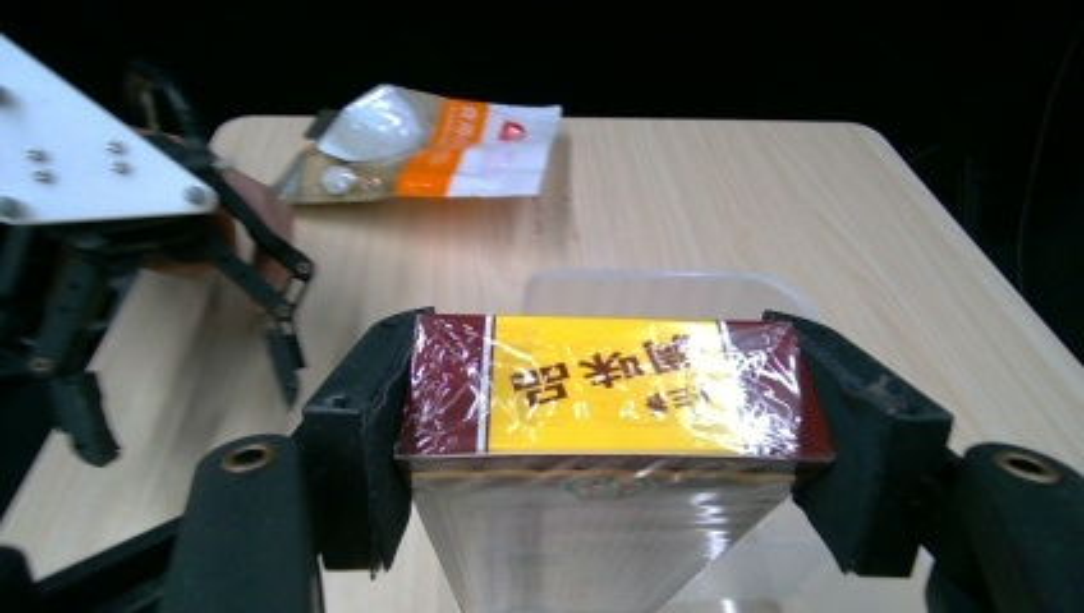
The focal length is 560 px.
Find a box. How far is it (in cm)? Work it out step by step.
Position in the image: (612, 438)
Edges: (402, 463), (827, 463)
Size in the image = 827 - 402 = 425 px
True size ≈ 5.4 cm
Depth = focal length * true size / size in the image = 560 * 5.4 / 425 = 7.1 cm
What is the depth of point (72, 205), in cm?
18.5
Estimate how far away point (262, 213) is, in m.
0.27
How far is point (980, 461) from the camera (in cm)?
6.0
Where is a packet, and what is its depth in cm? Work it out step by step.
Position in the image: (412, 144)
Edges: (309, 145), (554, 137)
Size in the image = sqrt((554 - 309)^2 + (145 - 137)^2) = 245 px
True size ≈ 18.7 cm
Depth = focal length * true size / size in the image = 560 * 18.7 / 245 = 42.7 cm
